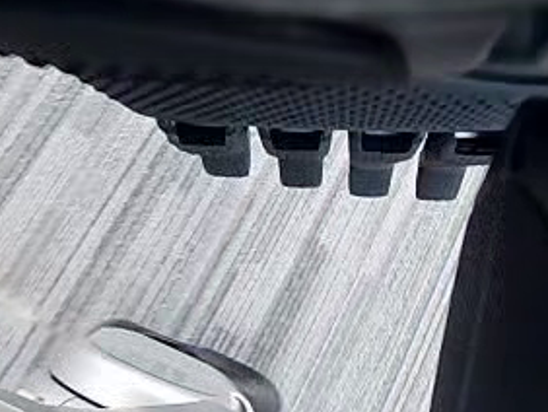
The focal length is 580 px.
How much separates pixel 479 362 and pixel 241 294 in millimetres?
627

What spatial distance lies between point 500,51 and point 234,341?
2.080 feet

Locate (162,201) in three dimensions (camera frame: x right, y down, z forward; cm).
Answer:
(-12.1, -0.5, 65.7)

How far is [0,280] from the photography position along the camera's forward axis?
0.597 m

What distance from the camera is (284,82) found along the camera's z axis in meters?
0.063

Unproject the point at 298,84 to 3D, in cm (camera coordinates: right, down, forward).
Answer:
(0.3, -1.3, 6.2)

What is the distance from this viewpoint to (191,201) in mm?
668

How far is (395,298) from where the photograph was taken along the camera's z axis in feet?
2.412

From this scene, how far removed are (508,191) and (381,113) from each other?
0.023m

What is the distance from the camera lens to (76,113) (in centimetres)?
64.2

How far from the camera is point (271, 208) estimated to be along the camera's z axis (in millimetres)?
698

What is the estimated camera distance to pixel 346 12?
0.053 metres

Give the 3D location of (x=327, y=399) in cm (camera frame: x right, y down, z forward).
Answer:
(6.5, 23.6, 68.7)

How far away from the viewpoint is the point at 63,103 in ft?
2.101

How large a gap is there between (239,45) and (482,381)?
0.039m

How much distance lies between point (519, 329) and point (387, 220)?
71.2cm

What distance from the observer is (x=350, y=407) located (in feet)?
2.276
